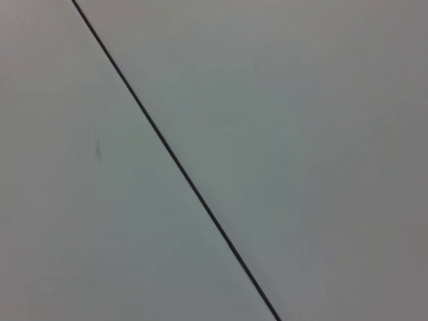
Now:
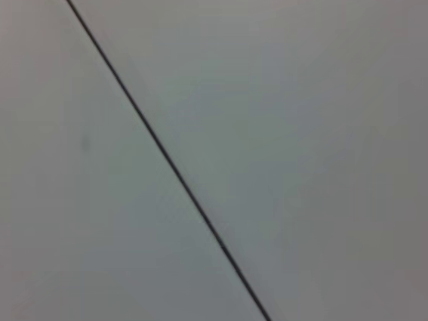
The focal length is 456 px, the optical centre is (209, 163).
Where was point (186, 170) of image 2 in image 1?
[192, 169]
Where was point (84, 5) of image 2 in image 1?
[89, 7]
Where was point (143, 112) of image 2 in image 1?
[149, 113]
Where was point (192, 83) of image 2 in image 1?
[196, 83]
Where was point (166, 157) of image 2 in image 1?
[173, 157]
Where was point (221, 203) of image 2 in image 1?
[226, 201]
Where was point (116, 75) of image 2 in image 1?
[123, 77]
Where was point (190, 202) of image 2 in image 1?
[197, 200]
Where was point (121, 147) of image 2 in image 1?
[129, 148]
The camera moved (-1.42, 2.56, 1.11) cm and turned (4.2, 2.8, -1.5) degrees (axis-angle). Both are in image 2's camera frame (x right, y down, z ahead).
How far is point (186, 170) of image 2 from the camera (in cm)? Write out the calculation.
In image 1: (192, 169)
Lens distortion: small
Without the rotation = (192, 169) rotated by (-4.2, -2.8, 1.5) degrees = (169, 202)
Shift in y = 202 − 170 = 32 px
Pixels from centre = 202 − 163 = 39 px
Depth = (focal length × move down − pixels from centre × move ahead) ÷ shift = (456 × 2.56 − 39 × 1.11) ÷ 32 = (1167.36 − 43.29) ÷ 32 = 1124.07 ÷ 32 = 35.1 cm
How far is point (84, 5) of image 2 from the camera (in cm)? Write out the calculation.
In image 1: (89, 7)
Lens distortion: small
Without the rotation = (89, 7) rotated by (-4.2, -2.8, 1.5) degrees = (72, 38)
Shift in y = 38 − 5 = 33 px
Pixels from centre = 38 − 163 = -125 px
Depth = (focal length × move down − pixels from centre × move ahead) ÷ shift = (456 × 2.56 − (-125) × 1.11) ÷ 33 = (1167.36 − (-138.75)) ÷ 33 = 1306.11 ÷ 33 = 39.6 cm
